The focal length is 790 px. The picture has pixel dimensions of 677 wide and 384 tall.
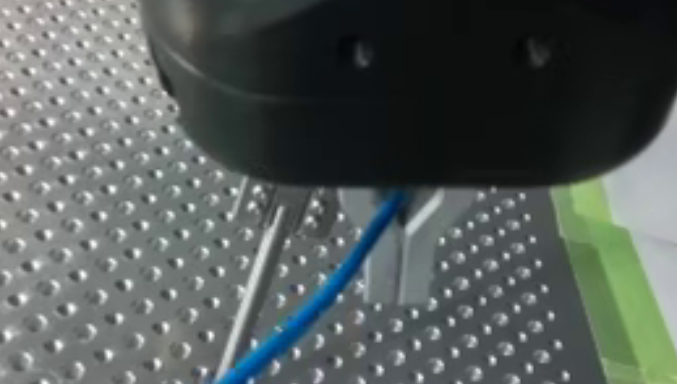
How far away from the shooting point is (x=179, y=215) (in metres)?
0.40

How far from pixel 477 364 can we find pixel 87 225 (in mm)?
199

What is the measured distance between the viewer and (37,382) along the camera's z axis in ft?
1.01

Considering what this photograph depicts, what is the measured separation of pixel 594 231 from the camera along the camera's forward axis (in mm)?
498

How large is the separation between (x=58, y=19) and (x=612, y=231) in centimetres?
37.0

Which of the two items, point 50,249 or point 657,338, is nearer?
point 50,249

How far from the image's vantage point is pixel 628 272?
47.6 cm

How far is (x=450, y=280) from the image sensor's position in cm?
42.4

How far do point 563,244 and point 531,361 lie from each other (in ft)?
0.35

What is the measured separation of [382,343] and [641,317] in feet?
0.55

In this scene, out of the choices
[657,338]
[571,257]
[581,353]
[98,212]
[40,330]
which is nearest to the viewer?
[40,330]

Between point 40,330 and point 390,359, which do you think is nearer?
point 40,330

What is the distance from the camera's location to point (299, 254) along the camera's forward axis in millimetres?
404

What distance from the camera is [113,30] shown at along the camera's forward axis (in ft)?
1.66

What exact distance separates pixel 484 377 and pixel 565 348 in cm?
5.8

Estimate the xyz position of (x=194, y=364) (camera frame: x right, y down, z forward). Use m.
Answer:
(-0.061, 0.074, 0.335)

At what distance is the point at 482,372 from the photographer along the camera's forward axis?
38.1cm

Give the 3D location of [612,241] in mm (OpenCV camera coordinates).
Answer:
(171, 31, 496)

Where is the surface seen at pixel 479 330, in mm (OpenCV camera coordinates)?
(72, 71, 402)

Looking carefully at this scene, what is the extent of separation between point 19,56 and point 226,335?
22.0cm

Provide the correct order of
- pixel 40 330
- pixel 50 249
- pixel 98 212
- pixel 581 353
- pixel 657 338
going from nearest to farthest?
pixel 40 330 < pixel 50 249 < pixel 98 212 < pixel 581 353 < pixel 657 338

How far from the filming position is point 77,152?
0.41 m

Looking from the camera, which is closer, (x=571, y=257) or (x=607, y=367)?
(x=607, y=367)
